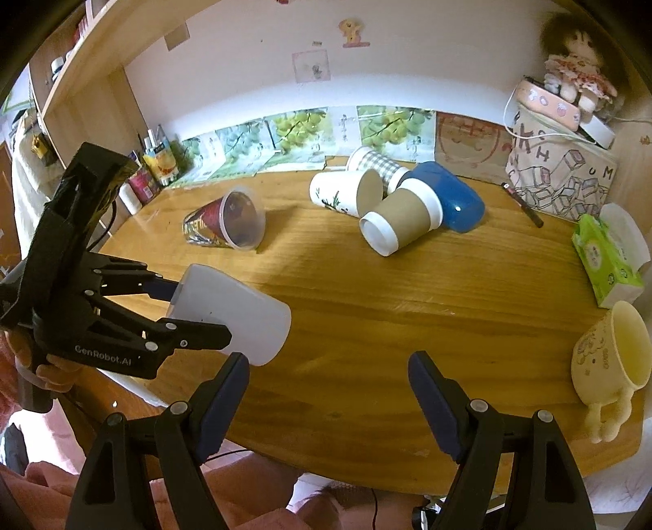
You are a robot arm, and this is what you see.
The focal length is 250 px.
Q: how far away is the spot at pixel [464, 138] from the camera in this shot
1) 78.6 centimetres 2) 37.5 centimetres
A: 2
Q: What's the range from the camera to the spot at pixel [274, 113]?
1) 25.7 centimetres 2) 44.2 centimetres 3) 14.9 centimetres
A: 2
Q: Distance of the cup located at [232, 314] from the lens?
1) 9.7 centimetres 2) 5.6 centimetres 3) 16.6 centimetres 4) 3.3 centimetres
A: 3
